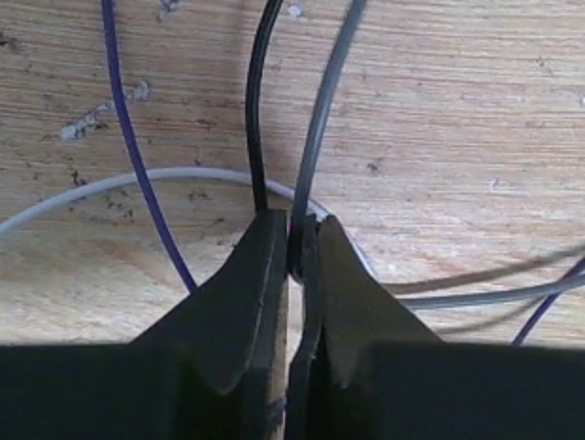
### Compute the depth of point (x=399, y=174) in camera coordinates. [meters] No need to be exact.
0.16m.

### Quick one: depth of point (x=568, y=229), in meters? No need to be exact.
0.18m.

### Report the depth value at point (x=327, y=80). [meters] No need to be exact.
0.15m.

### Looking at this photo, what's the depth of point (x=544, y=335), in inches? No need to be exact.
8in.

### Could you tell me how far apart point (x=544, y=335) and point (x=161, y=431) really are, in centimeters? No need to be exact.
17cm.

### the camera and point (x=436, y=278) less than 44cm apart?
Yes.

